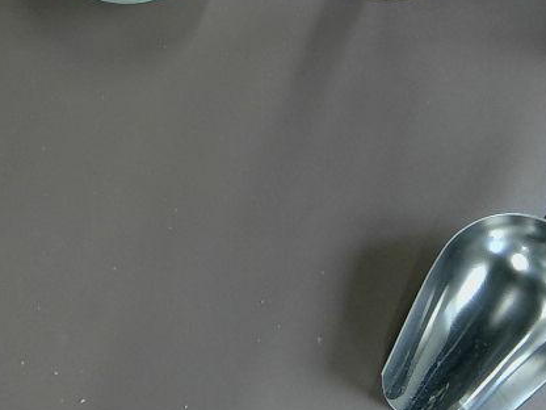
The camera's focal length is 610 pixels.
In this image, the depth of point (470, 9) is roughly 427 mm.
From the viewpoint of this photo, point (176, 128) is 414 mm away.
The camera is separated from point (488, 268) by 382 mm.
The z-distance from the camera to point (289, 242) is 403 mm.
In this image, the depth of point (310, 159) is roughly 411 mm.
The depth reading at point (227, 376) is 391 mm.
